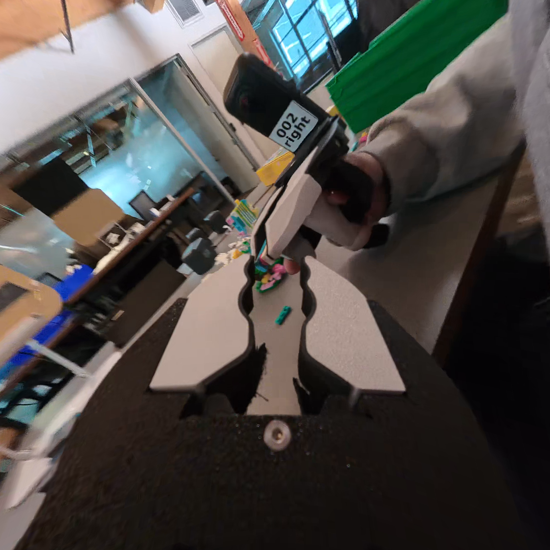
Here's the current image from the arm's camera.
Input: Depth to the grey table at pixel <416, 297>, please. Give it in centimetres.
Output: ~17.4 cm
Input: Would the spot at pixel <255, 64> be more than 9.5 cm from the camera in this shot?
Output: yes
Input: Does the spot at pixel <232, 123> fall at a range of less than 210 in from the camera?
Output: yes
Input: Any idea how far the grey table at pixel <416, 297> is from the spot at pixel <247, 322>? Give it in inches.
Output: ~5.8 in
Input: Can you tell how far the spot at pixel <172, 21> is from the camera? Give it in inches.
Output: ~141.7 in
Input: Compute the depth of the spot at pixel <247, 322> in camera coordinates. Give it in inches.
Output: ~3.2 in
